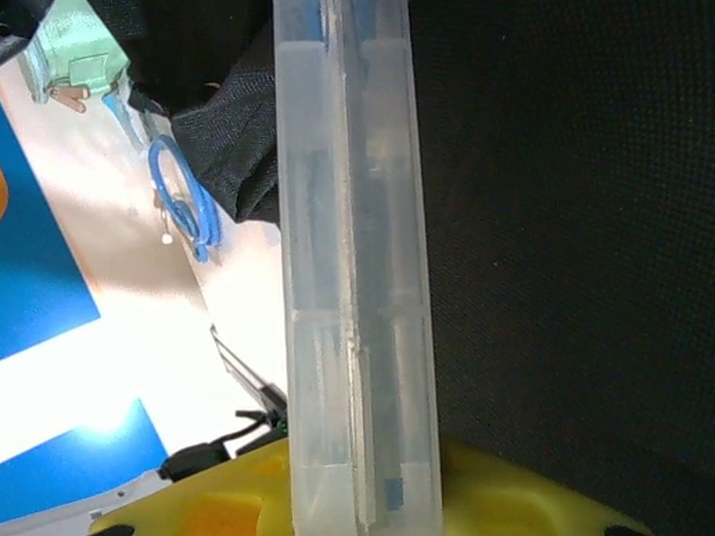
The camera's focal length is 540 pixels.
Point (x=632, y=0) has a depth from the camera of 108 mm.
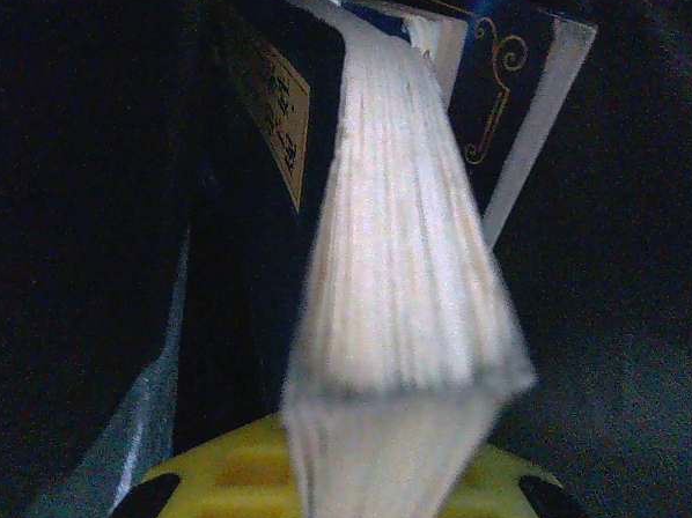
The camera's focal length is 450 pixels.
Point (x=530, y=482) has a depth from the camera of 62 mm.
